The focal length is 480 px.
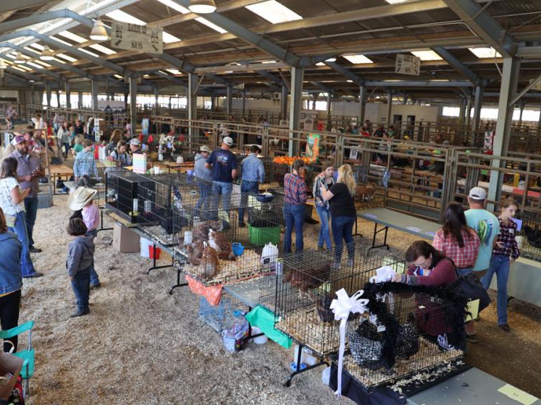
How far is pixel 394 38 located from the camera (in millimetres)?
11459

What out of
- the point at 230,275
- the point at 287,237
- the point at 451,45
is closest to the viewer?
the point at 230,275

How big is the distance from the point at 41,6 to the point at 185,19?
503 centimetres

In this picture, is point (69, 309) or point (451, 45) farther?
point (451, 45)

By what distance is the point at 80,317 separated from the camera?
5.82 meters

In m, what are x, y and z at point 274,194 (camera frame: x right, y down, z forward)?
(0.07, -0.16, 9.79)

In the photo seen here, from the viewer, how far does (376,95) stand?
3064 cm

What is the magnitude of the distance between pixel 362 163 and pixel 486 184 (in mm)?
3141

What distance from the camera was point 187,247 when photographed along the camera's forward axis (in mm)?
5812

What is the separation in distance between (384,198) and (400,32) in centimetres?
384

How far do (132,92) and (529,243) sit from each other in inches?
846

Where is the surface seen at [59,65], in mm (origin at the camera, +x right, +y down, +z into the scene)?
(-12687, -8232, 28252)

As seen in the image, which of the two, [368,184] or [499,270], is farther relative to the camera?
[368,184]

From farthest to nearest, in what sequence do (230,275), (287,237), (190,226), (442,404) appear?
1. (287,237)
2. (190,226)
3. (230,275)
4. (442,404)

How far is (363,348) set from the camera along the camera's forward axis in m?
3.39

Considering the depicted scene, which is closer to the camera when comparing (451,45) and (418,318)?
(418,318)

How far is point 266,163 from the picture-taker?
1316 centimetres

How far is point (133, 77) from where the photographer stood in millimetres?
24706

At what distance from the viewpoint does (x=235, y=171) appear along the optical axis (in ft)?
29.9

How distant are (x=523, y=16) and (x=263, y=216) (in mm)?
5857

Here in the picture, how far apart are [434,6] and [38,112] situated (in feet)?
112

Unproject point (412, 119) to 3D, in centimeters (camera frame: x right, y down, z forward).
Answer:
(778, -455, 2652)

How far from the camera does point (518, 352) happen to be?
5.57 metres
